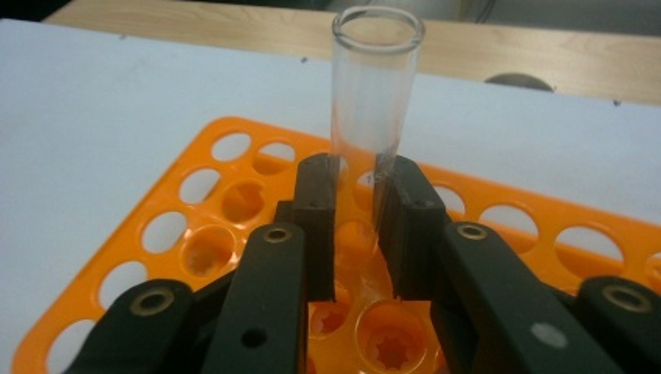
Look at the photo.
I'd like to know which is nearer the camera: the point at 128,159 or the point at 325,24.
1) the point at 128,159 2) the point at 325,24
1
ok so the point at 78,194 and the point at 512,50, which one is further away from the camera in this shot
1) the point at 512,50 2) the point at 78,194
1
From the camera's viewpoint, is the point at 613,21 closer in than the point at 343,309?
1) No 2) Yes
1
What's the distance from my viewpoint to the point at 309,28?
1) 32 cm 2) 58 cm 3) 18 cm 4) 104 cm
1
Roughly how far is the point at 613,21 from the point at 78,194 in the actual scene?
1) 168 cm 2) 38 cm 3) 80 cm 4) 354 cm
1
